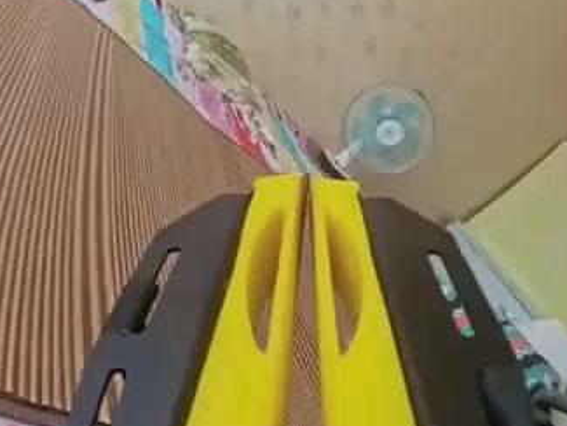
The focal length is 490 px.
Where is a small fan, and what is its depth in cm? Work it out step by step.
Position in the image: (386, 130)
Endpoints: (344, 129), (433, 129)
Apparent size = 433 − 344 = 89 px
Physical size ≈ 39.3 cm
Depth = focal length × physical size ÷ apparent size = 490 × 39.3 ÷ 89 = 216.4 cm
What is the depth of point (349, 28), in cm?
214.3
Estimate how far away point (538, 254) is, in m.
2.70
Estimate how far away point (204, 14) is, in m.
1.91
